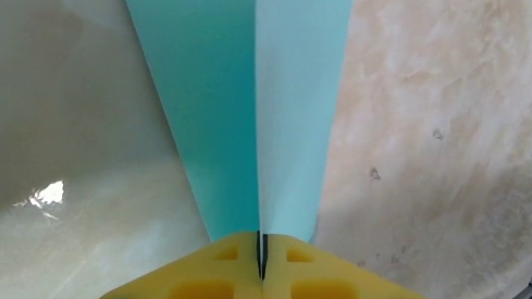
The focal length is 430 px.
Input: For the paper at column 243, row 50, give the up-or-down offset from the gripper's boresight in the wrist image.
Output: 3.7 centimetres up
Input: Sideways adjustment for the paper?
Output: 0.5 centimetres to the left
Input: Compute the distance along the gripper's forward axis from the finger tips to the paper.
Output: around 3.1 centimetres
